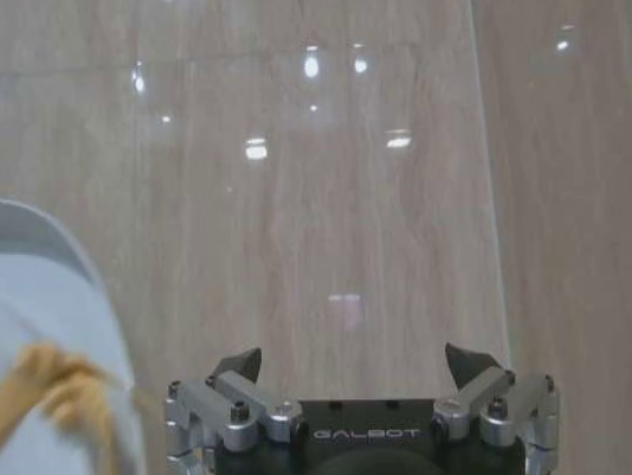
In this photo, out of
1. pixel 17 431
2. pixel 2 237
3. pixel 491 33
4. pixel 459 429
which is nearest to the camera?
pixel 459 429

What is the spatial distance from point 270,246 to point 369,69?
0.22 metres

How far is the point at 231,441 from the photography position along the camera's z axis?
12.9 cm

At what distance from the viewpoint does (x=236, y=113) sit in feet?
1.73

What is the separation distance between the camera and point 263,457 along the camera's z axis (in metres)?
0.13

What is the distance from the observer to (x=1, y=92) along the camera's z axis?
0.55m

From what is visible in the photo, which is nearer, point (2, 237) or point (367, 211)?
point (2, 237)

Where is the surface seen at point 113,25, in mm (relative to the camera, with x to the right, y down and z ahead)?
(-278, -219, 554)

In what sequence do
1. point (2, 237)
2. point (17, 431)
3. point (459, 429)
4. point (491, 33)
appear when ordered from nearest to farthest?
point (459, 429) < point (17, 431) < point (2, 237) < point (491, 33)

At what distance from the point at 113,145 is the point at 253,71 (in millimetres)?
200

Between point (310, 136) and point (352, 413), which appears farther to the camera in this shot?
point (310, 136)

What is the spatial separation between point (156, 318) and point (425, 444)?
0.44 meters

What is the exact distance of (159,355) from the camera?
495mm

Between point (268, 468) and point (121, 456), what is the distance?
4.75 inches

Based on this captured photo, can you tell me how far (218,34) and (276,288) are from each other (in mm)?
274

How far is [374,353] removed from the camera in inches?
18.78

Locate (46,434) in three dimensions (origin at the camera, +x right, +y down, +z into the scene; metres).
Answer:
(-0.142, 0.078, 0.214)

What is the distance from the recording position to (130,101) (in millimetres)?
539

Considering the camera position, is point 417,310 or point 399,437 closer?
point 399,437

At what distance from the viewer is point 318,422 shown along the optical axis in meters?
0.14

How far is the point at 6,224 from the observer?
30.7 cm

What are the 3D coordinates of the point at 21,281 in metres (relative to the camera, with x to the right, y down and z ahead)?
(-0.203, 0.023, 0.282)

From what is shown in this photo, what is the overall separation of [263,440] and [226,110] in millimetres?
446
